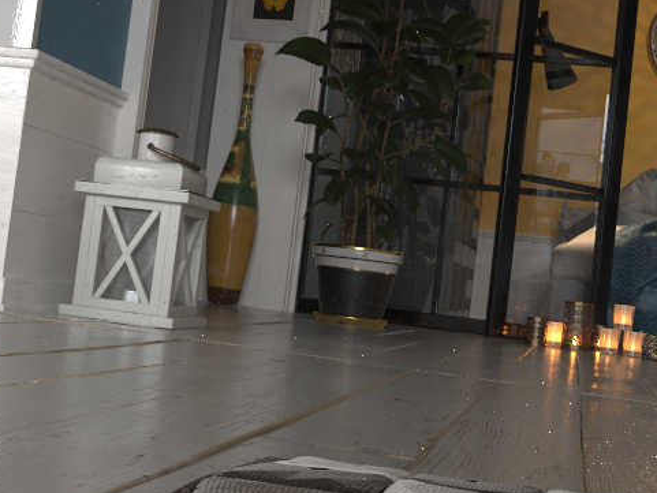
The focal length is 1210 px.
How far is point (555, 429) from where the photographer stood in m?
1.60

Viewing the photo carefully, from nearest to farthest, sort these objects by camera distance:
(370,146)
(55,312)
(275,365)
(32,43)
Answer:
(275,365), (32,43), (55,312), (370,146)

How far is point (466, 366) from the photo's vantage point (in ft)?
9.15

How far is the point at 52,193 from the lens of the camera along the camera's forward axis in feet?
9.53

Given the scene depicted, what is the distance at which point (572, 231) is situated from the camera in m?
5.03

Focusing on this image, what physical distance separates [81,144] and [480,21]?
7.05 ft

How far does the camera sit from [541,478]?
1145 mm

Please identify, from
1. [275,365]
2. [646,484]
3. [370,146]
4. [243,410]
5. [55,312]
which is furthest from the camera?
[370,146]

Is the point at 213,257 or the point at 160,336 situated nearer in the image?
the point at 160,336

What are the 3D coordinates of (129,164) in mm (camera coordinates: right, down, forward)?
(-479, -197, 2880)

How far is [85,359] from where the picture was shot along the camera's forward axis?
1.79 meters

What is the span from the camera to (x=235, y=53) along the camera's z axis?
5372 millimetres

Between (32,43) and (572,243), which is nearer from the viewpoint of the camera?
(32,43)

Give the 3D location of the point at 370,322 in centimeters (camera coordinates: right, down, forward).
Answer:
(16, 29, 461)

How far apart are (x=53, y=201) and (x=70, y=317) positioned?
0.33 meters

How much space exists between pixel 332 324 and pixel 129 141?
140 centimetres

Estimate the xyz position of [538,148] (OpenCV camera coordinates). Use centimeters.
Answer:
(85, -40, 491)

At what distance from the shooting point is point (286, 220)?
529cm

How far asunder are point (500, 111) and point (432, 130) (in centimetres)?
31

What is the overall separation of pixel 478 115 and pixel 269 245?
108 centimetres

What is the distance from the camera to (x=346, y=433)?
130cm

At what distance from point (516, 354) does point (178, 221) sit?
1.38 m

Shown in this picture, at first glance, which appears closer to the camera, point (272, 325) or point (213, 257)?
point (272, 325)
